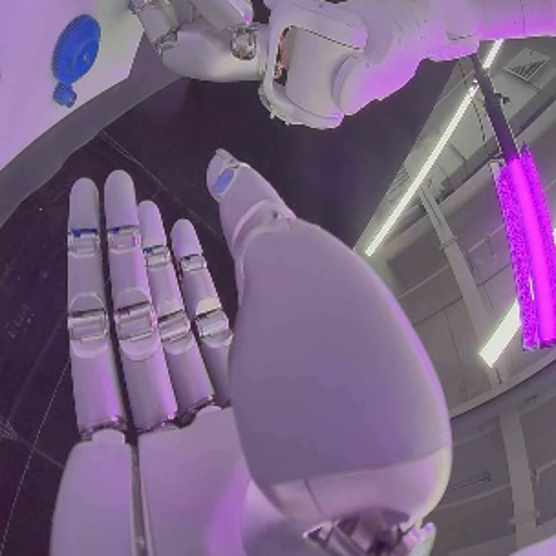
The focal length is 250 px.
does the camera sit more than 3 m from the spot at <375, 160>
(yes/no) No
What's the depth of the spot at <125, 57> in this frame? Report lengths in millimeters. 263 mm
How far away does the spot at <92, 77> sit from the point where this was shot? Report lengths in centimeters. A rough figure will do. 22 cm
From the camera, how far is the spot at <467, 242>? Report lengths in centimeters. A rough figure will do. 225 cm
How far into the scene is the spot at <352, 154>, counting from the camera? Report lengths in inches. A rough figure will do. 48 in
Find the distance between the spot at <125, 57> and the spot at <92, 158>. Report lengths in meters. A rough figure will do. 0.51 m
